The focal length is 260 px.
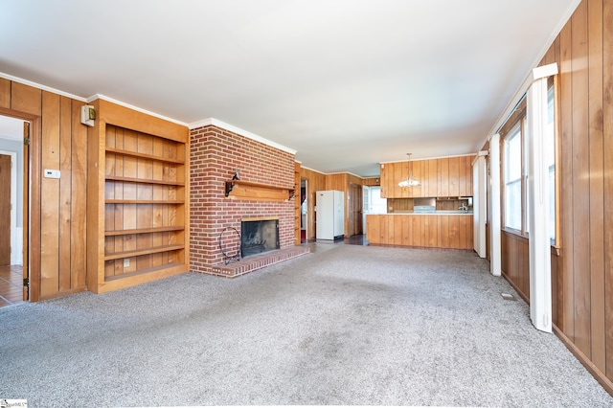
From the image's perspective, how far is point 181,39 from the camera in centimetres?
210

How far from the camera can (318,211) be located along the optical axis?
8.57m

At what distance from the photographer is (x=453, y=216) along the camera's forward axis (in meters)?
6.49

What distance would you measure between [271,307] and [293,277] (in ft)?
3.81

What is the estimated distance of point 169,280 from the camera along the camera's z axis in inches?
143

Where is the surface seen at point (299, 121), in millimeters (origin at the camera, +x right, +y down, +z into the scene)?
(-110, -1274, 4023)

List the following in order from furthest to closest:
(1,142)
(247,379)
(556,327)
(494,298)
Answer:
1. (1,142)
2. (494,298)
3. (556,327)
4. (247,379)

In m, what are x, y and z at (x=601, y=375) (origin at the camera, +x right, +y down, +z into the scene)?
(1.62, 0.94, 1.44)

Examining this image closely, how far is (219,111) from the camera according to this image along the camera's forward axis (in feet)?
12.0

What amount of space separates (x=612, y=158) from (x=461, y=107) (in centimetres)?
251

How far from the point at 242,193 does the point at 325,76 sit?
97.0 inches

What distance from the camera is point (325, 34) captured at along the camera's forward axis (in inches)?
81.0

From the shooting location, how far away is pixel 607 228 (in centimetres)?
139

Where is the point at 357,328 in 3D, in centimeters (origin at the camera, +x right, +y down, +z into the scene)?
(42, 102, 214)

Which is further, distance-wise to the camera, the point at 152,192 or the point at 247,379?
the point at 152,192

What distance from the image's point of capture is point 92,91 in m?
3.03

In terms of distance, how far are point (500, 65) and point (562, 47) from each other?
2.08ft

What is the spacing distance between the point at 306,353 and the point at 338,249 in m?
4.63

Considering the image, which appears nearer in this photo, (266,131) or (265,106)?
(265,106)

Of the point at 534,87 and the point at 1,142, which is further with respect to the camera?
the point at 1,142

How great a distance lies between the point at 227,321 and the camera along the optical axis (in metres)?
2.29

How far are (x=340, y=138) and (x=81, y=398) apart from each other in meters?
4.66

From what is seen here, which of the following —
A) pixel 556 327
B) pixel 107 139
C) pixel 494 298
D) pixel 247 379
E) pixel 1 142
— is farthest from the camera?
pixel 1 142
